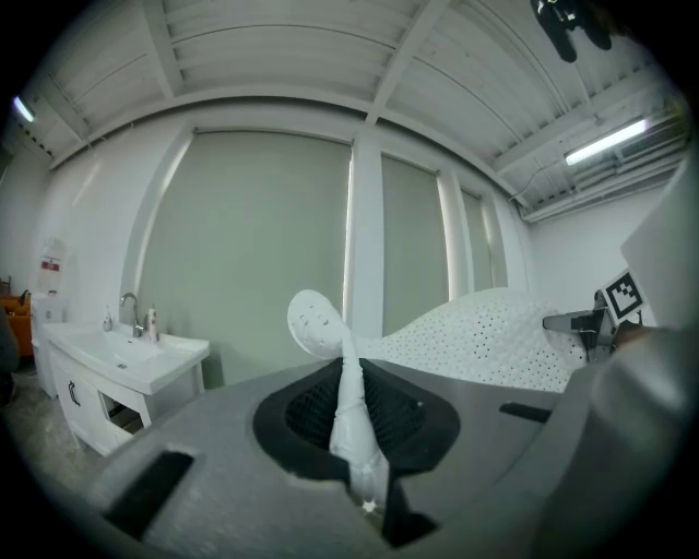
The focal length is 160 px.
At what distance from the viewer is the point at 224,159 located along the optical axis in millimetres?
963

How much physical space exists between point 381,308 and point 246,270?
35.38 inches

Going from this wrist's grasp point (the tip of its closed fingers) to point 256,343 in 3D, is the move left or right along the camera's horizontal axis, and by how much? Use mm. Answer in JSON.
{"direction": "left", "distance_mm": 585}

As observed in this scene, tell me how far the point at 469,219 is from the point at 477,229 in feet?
0.599

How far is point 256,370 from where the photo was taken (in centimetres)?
88.3

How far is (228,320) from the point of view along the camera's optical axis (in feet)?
2.886

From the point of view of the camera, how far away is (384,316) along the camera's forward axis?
120.9 cm

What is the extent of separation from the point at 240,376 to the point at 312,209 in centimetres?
123.0

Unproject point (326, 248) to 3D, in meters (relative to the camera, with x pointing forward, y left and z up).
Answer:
(1.110, 0.157, 0.210)

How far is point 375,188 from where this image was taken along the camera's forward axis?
116.5 cm

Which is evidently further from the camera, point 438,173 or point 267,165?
point 438,173

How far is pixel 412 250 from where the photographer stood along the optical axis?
134.8cm

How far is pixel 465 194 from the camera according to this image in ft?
5.544

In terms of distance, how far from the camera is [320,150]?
1.195 m

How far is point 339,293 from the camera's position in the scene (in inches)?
43.20

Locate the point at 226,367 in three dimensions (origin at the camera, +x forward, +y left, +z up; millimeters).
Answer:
(830, 775, -562)

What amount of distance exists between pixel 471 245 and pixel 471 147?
1163 millimetres

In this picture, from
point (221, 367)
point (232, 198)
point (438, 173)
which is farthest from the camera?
point (438, 173)

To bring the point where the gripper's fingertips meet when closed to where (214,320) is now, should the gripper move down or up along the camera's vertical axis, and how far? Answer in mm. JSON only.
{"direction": "down", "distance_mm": 208}

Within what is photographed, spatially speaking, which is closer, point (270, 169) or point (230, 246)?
point (230, 246)

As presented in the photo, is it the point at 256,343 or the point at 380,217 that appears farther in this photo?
the point at 380,217

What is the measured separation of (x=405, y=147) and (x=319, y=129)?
837 millimetres

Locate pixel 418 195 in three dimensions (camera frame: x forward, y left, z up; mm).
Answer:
(1456, -688, 820)

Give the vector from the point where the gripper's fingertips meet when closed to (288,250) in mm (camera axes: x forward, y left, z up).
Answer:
(929, 402, 240)

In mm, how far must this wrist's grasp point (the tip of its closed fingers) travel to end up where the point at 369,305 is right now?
919

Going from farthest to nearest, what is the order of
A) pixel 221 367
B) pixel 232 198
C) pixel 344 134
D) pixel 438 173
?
pixel 438 173 → pixel 344 134 → pixel 232 198 → pixel 221 367

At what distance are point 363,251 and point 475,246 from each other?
147.3cm
